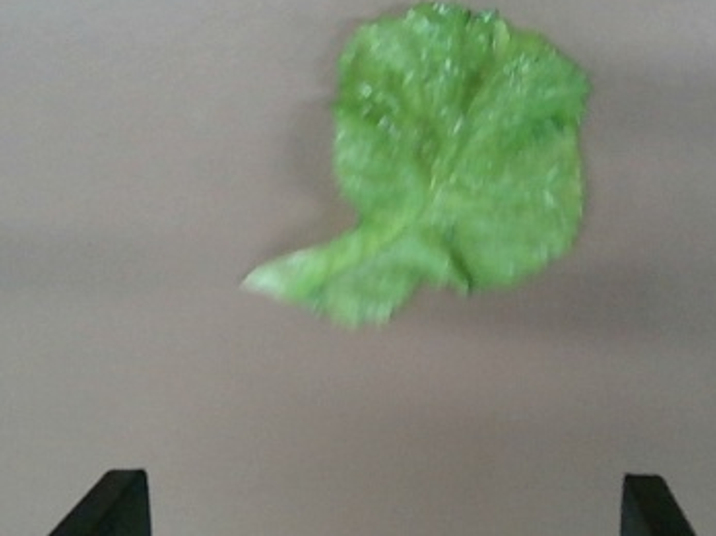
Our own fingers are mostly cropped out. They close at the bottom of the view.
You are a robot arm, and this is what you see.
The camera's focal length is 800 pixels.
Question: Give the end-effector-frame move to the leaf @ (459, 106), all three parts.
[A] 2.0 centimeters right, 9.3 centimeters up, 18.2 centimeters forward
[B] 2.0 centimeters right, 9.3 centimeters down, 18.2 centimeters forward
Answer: [A]

